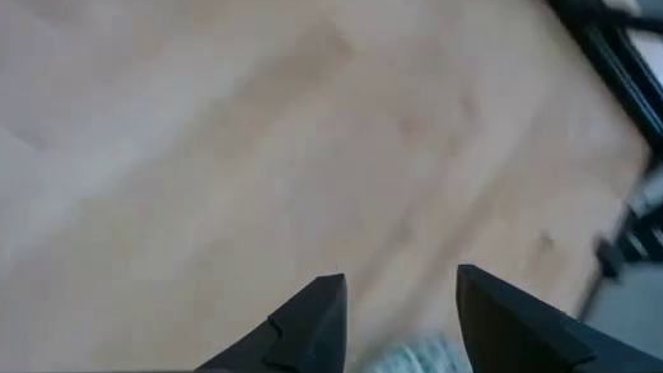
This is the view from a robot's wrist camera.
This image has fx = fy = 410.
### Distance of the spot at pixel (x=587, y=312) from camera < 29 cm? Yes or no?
No

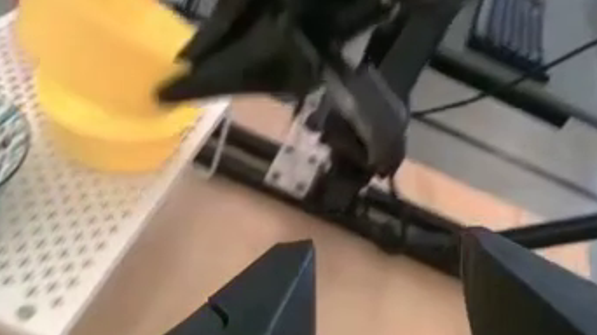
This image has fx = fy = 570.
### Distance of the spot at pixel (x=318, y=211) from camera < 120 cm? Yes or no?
Yes

